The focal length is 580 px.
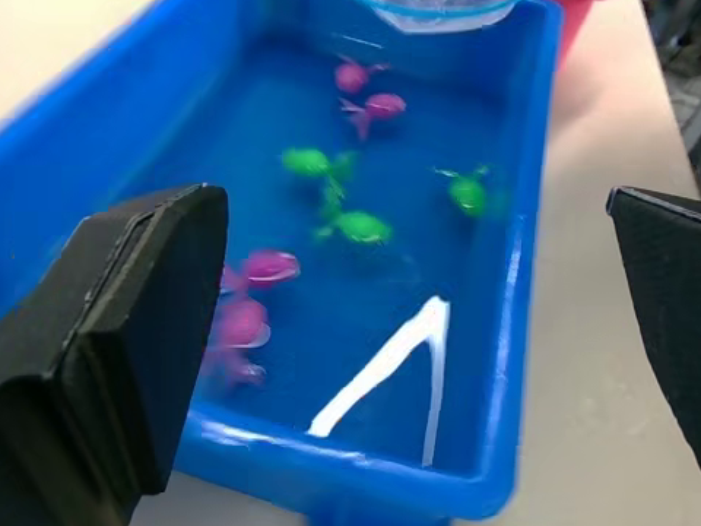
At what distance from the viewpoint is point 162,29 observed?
268 millimetres

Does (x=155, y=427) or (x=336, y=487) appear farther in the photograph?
(x=336, y=487)

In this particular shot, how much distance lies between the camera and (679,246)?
0.076m

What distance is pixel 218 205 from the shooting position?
0.095 meters

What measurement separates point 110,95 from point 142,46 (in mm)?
27

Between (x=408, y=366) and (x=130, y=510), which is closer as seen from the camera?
(x=130, y=510)

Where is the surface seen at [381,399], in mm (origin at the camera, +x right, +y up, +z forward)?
(12, -53, 226)

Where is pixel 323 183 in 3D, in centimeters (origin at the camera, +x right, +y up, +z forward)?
(-1.4, 4.1, 29.1)

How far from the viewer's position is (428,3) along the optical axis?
29.7 centimetres

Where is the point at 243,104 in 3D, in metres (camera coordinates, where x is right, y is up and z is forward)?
(-0.062, 0.091, 0.329)

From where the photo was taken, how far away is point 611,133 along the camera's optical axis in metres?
0.377

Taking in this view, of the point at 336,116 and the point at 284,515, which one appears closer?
the point at 284,515

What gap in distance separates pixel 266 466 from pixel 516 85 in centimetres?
25.5

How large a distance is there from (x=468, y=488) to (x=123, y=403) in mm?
110

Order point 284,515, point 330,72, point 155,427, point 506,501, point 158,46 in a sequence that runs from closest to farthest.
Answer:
point 155,427, point 506,501, point 284,515, point 158,46, point 330,72

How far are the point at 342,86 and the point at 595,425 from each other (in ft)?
0.759

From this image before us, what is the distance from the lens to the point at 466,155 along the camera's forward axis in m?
0.314

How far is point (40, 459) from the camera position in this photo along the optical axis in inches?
2.34

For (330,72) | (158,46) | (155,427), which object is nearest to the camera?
(155,427)

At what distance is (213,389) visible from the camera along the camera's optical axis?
0.720ft

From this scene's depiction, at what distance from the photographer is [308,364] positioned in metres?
0.231

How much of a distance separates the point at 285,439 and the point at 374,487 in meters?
0.026

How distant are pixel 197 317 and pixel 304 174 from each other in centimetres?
21.6
